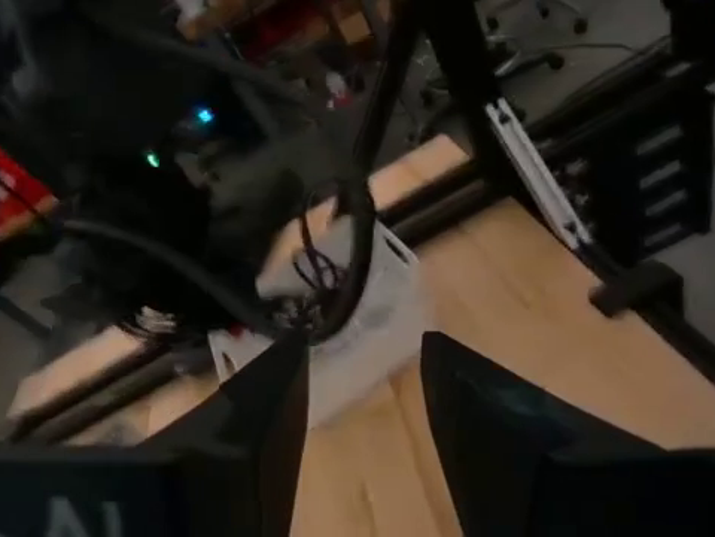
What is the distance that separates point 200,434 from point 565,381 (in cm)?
35.0

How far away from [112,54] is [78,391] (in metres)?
0.566

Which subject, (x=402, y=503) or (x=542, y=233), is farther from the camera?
(x=542, y=233)

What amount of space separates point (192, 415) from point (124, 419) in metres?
0.575

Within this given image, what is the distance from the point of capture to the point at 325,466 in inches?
15.62

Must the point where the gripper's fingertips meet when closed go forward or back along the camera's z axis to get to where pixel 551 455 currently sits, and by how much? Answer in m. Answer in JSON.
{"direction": "back", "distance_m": 0.051}

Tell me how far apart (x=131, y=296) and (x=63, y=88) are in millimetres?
113

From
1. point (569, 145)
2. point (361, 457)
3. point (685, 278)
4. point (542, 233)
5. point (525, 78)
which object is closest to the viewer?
point (361, 457)

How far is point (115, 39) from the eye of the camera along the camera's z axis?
18.6 centimetres

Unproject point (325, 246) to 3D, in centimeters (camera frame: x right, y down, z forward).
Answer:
(-3.1, -2.0, 45.6)

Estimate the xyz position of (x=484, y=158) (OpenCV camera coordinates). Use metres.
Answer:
(0.130, -0.112, 0.503)

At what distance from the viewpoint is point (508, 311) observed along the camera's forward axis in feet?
1.392

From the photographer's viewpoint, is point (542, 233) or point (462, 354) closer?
point (462, 354)

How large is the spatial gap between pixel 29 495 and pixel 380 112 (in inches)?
17.22

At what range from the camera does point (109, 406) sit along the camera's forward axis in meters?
0.574

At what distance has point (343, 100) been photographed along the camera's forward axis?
6.998 feet

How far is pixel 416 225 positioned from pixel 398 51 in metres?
0.187

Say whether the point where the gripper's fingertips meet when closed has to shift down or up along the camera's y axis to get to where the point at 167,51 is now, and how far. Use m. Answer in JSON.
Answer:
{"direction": "up", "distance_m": 0.110}

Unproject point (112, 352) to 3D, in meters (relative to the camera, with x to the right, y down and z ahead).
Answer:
(-0.343, 0.118, 0.651)

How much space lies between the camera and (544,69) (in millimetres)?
2357

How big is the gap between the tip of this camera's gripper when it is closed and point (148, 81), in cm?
16.2

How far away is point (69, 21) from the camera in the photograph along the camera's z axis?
17.8 centimetres

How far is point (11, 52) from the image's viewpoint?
0.607 feet

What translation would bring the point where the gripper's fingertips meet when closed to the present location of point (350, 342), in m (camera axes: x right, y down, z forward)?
(-0.010, 0.042, 0.297)

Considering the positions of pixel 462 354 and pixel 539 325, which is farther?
pixel 539 325

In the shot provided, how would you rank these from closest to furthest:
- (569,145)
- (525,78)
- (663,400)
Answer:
(663,400)
(569,145)
(525,78)

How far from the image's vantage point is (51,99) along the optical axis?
0.184 metres
